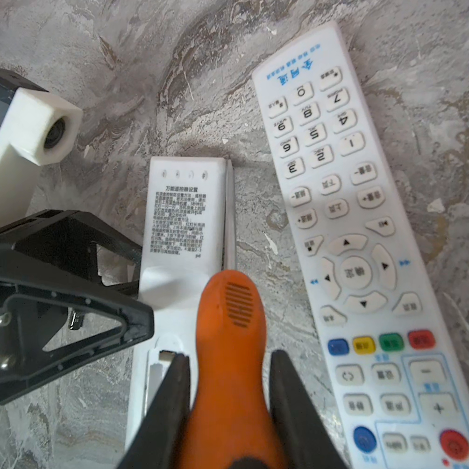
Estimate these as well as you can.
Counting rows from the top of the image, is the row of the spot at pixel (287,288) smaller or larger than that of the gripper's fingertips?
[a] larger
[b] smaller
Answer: [b]
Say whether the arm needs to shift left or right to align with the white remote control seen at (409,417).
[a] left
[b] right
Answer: [b]
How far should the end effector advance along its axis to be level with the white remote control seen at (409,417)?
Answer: 0.006 m
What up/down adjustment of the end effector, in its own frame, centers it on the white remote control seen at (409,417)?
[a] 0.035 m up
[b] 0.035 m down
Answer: [b]
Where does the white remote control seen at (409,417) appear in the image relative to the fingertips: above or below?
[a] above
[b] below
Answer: [b]
